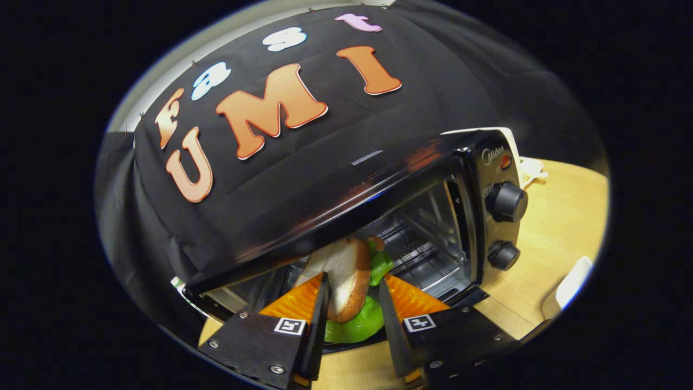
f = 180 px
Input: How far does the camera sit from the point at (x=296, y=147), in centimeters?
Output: 50.0
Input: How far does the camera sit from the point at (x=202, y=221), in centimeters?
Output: 53.0
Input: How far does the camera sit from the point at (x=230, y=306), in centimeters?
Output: 10.6
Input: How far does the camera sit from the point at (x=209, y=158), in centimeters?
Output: 46.6
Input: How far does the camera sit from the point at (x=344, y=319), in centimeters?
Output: 10.6
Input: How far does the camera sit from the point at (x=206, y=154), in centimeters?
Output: 45.9
